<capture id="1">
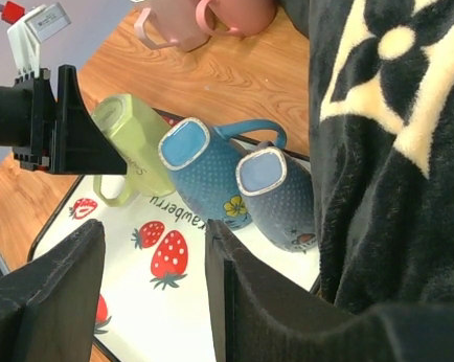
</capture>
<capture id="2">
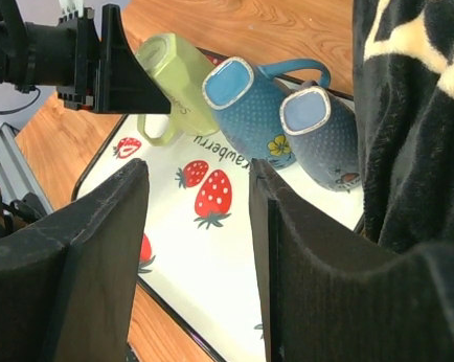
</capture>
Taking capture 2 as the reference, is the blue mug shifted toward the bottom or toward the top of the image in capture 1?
toward the bottom
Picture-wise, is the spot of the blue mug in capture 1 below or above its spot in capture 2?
below
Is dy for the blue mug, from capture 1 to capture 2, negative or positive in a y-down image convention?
negative
